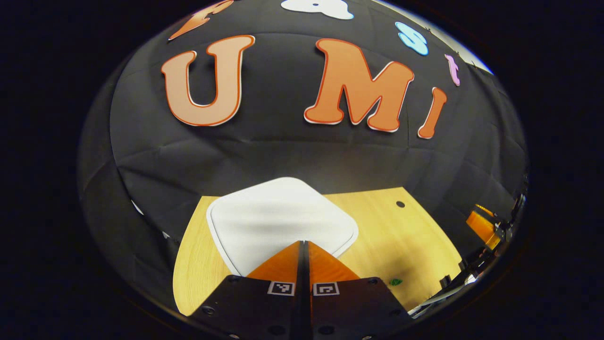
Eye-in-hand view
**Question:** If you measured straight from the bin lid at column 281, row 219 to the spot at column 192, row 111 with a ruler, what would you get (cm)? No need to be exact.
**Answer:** 43cm

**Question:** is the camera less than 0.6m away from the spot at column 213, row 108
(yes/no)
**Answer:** yes

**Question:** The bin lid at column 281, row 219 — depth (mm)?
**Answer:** 258mm

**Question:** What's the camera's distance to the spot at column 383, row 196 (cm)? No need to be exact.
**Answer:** 75cm

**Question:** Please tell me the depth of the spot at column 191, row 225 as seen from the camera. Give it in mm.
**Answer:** 496mm

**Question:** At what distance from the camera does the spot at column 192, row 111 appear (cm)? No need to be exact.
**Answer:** 33cm

